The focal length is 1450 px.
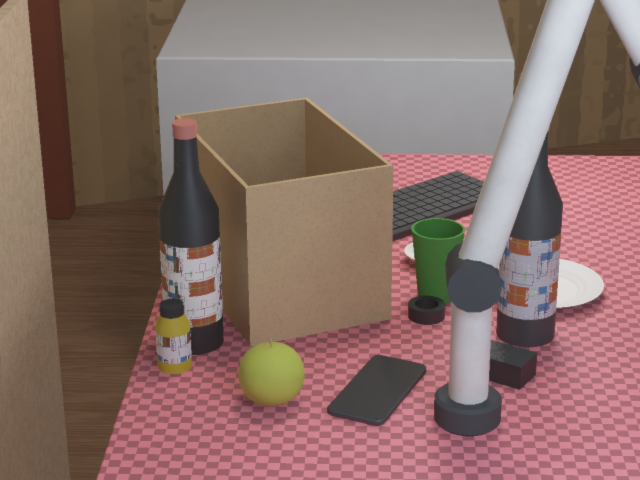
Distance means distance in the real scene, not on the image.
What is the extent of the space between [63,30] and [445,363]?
2.54m

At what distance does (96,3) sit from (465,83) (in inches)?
58.87

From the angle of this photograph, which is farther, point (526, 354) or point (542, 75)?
point (526, 354)

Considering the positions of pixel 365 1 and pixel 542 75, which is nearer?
pixel 542 75

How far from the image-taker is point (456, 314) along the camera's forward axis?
1635 millimetres

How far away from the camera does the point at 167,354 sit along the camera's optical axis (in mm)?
1802

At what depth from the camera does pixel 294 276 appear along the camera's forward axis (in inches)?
73.39

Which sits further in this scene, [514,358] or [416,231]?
[416,231]

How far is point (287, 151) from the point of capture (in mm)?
2127

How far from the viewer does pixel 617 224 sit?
7.331ft

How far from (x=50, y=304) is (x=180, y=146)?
968 mm

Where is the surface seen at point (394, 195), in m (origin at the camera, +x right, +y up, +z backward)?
(0.118, 0.071, -2.305)

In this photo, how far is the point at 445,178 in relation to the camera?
2372 millimetres

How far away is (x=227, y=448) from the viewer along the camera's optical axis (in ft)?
5.42

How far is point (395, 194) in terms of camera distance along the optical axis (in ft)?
7.57

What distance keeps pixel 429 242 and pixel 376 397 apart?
0.28 meters

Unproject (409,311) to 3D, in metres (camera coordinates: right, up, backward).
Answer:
(0.119, -0.095, -1.941)

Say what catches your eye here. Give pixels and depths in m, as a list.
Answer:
- bottle [173,338]: 1.792 m
- cup [434,253]: 1.947 m
